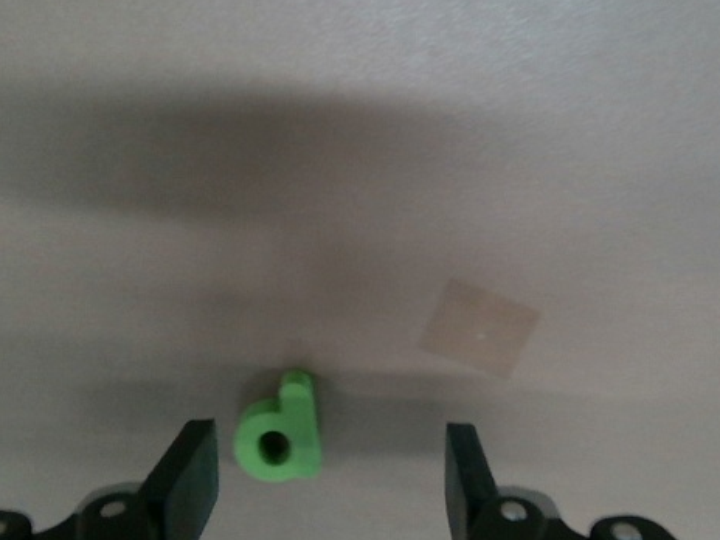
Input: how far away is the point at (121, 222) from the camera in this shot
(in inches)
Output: About 7in.
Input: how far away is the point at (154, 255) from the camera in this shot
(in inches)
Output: About 7in.
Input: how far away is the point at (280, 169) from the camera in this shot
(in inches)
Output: About 6in.
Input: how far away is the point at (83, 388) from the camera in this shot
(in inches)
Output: About 7in.
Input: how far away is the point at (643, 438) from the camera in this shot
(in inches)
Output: About 8in.
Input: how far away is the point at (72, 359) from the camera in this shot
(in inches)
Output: About 7in.
